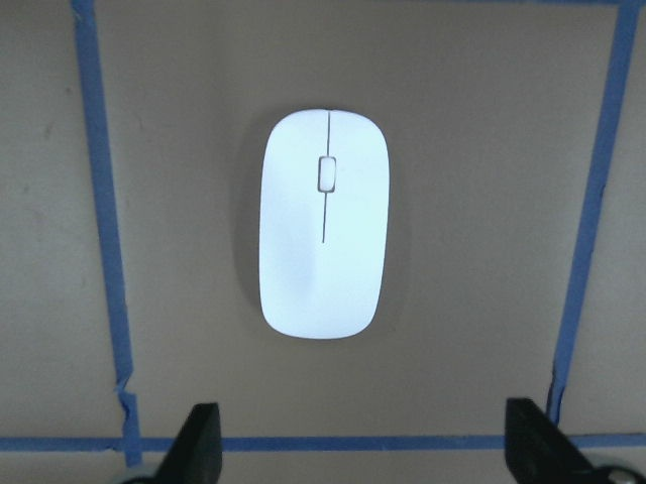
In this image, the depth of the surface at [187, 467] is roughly 11 cm.
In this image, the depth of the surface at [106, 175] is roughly 22 cm.
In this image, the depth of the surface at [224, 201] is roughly 23 cm.
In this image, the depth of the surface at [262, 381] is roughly 25 cm.
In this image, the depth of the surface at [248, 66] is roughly 21 cm.
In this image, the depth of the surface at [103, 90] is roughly 21 cm.
